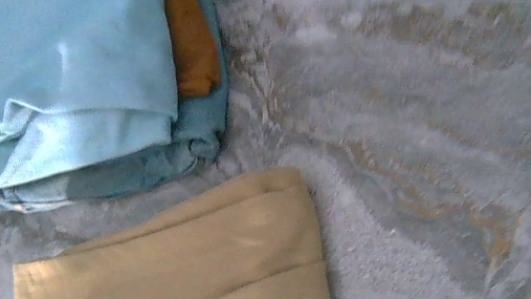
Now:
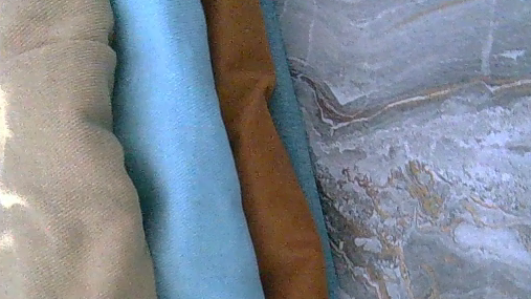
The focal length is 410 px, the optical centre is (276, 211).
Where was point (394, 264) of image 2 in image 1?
[262, 64]
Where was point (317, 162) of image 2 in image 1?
[221, 19]
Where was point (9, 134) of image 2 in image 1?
out of view
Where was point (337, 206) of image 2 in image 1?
[231, 41]
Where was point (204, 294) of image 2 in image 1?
[135, 42]
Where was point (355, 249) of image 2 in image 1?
[240, 63]
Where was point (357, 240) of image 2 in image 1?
[242, 57]
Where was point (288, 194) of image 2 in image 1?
[196, 15]
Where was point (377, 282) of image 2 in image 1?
[252, 78]
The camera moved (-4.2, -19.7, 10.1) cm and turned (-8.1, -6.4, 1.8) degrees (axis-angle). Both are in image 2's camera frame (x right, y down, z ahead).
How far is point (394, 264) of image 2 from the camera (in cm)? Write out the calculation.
Same point in image 1: (262, 64)
Lens distortion: small
With the camera's turn undone = (262, 64) rotated by (8.1, 6.4, -1.8) degrees = (303, -6)
Disparity in y = -6 − 264 = -270 px
Pixels from centre = -6 − 211 = -217 px
Depth = (focal length × move down − pixels from centre × move ahead) ÷ disparity = (410 × (-19.7) − (-217) × 10.1) ÷ (-270) = (-8077 − (-2191.7)) ÷ (-270) = -5885.3 ÷ (-270) = 21.8 cm
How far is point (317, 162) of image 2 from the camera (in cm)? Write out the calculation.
Same point in image 1: (221, 19)
Lens distortion: small
With the camera's turn undone = (221, 19) rotated by (8.1, 6.4, -1.8) degrees = (257, -54)
Disparity in y = -54 − 162 = -216 px
Pixels from centre = -54 − 211 = -265 px
Depth = (focal length × move down − pixels from centre × move ahead) ÷ disparity = (410 × (-19.7) − (-265) × 10.1) ÷ (-216) = (-8077 − (-2676.5)) ÷ (-216) = -5400.5 ÷ (-216) = 25.0 cm
